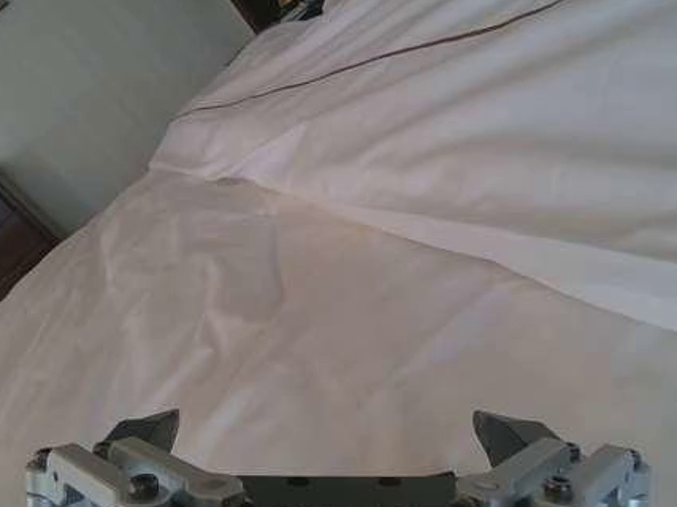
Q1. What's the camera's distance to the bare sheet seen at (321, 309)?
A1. Approximately 494 mm

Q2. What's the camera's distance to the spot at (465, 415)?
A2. Approximately 336 mm

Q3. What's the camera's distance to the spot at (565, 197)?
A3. Approximately 333 mm

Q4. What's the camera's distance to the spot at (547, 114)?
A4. Approximately 370 mm

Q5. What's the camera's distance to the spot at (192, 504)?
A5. Approximately 115 mm

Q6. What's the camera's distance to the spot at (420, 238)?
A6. Approximately 471 mm

